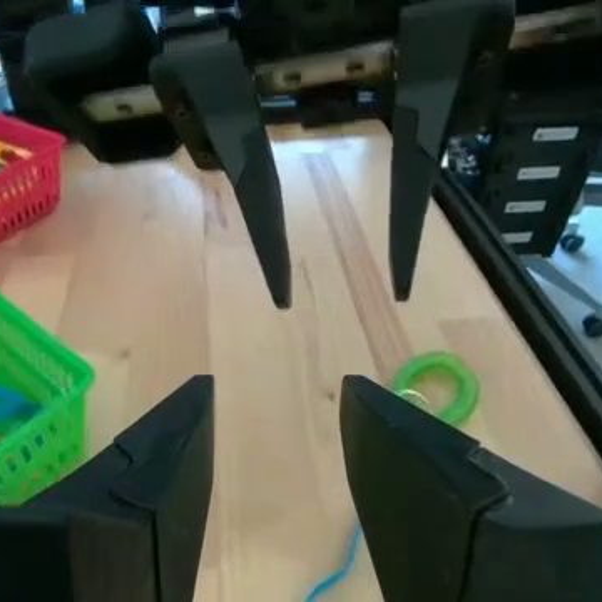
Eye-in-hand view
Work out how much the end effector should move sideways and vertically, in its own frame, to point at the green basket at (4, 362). 136 millimetres left; 79 millimetres down
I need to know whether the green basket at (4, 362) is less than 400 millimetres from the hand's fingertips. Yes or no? yes
